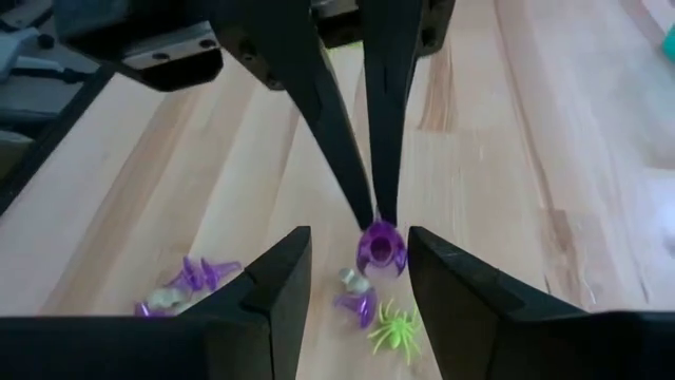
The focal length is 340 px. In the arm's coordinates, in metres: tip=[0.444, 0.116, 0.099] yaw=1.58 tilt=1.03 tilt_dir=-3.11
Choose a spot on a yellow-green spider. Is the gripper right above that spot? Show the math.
Yellow-green spider: at (399, 327)
Where the gripper would land: (368, 245)
Error right in the image ≈ 0.020 m
Error up in the image ≈ 0.003 m
Image right, in the arm's axes = (cos(yaw), sin(yaw)) = (cos(1.58), sin(1.58)) = (-0.009, 1.000)
Image up, in the arm's axes = (-sin(yaw), cos(yaw)) = (-1.000, -0.009)
Move = error right × image right + error up × image up = 0.020 × (-0.009, 1.000) + 0.003 × (-1.000, -0.009) = (-0.003, 0.020) m
New position = tip + move = (0.444, 0.116) + (-0.003, 0.020) = (0.441, 0.136) m
Length of the move = √((-0.003)² + 0.020²) = 0.02022 m
Lined up (within 0.02 m)? 0.02022 ≥ 0.02, so no
